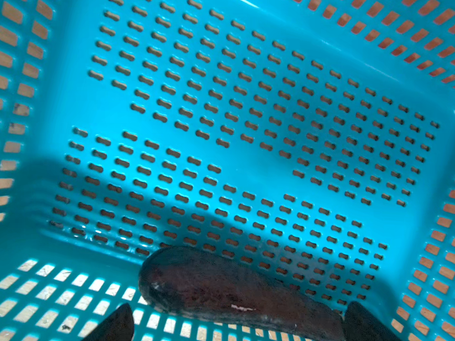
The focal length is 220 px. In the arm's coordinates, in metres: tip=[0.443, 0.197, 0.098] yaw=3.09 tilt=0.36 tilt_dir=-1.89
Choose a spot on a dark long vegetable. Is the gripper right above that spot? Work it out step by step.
Dark long vegetable: pixel (193, 283)
Spot straight below the gripper: (227, 242)
Gap right in the image ≈ -0.023 m
Gap up in the image ≈ -0.011 m
Image right, in the arm's axes = (cos(yaw), sin(yaw)) = (cos(3.09), sin(3.09)) = (-0.999, 0.052)
Image up, in the arm's axes = (-sin(yaw), cos(yaw)) = (-0.052, -0.999)
Move = gap right × image right + gap up × image up = -0.023 × (-0.999, 0.052) + (-0.011) × (-0.052, -0.999) = (0.024, 0.010) m
New position = tip + move = (0.443, 0.197) + (0.024, 0.010) = (0.467, 0.207) m
Distance to move = √(0.024² + 0.010²) = 0.026 m
Lined up (within 0.02 m)? 0.026 ≥ 0.02, so no
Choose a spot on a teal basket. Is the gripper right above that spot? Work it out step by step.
Teal basket: pixel (331, 140)
Spot straight below the gripper: (227, 242)
Gap right in the image ≈ 0.081 m
Gap up in the image ≈ 0.075 m
Image right, in the arm's axes = (cos(yaw), sin(yaw)) = (cos(3.09), sin(3.09)) = (-0.999, 0.052)
Image up, in the arm's axes = (-sin(yaw), cos(yaw)) = (-0.052, -0.999)
Move = gap right × image right + gap up × image up = 0.081 × (-0.999, 0.052) + 0.075 × (-0.052, -0.999) = (-0.085, -0.071) m
New position = tip + move = (0.443, 0.197) + (-0.085, -0.071) = (0.358, 0.126) m
Distance to move = √((-0.085)² + (-0.071)²) = 0.111 m
Lined up (within 0.02 m)? 0.111 ≥ 0.02, so no
